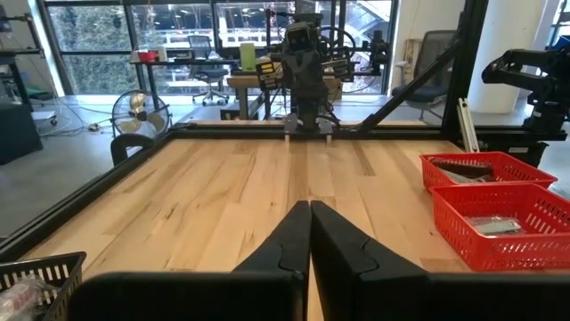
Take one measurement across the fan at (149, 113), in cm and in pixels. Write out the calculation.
Actual size ~ 60.8 cm
Opposite edges: (113, 111), (170, 115)
Size in the image = sqrt((170 - 113)**2 + (115 - 111)**2) = 57 px
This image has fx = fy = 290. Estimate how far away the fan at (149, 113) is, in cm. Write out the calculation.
Depth = focal length * actual size / size in the image = 290 * 60.8 / 57 = 309.3 cm
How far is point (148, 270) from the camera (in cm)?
33.4
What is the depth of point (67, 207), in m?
0.437
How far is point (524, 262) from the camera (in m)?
0.305
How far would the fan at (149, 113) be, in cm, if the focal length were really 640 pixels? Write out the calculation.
Depth = focal length * actual size / size in the image = 640 * 60.8 / 57 = 682.7 cm
